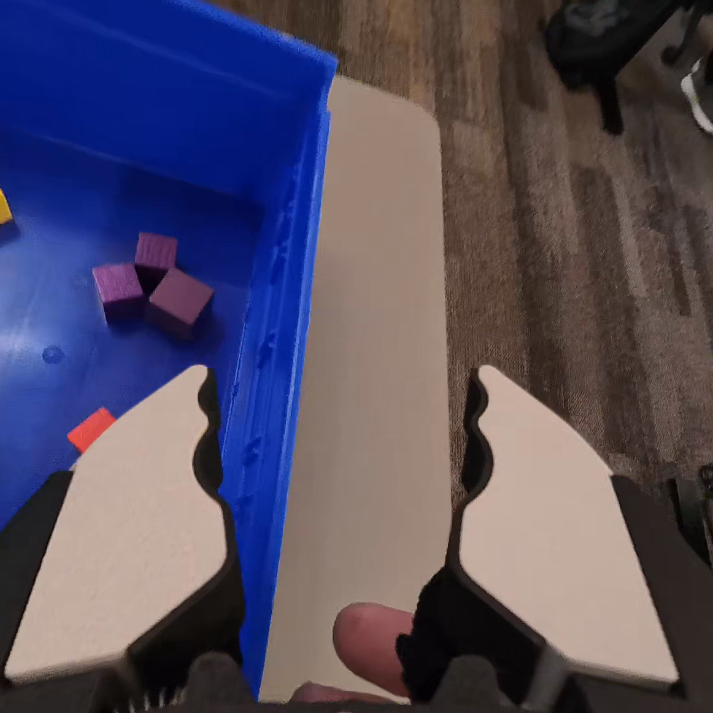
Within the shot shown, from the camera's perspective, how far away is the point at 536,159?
167.5cm

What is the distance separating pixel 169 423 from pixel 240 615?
43 mm

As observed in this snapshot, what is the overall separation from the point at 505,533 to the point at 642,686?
0.083 feet

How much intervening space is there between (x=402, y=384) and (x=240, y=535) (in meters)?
0.16

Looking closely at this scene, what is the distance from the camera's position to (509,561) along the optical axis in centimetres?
7.1

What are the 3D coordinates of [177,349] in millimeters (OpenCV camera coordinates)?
(-98, -2, 271)

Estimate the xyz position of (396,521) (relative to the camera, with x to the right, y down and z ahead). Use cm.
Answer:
(2.3, 9.7, 28.0)

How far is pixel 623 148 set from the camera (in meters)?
1.89

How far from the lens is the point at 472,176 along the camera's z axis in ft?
5.04

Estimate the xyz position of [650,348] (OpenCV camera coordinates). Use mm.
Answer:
(896, -14, 1535)

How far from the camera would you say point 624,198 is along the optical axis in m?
1.78

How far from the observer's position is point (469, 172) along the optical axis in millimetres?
1535

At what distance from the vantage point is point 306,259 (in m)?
0.20

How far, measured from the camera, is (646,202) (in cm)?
181.7

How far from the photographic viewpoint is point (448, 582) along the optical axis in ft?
0.24
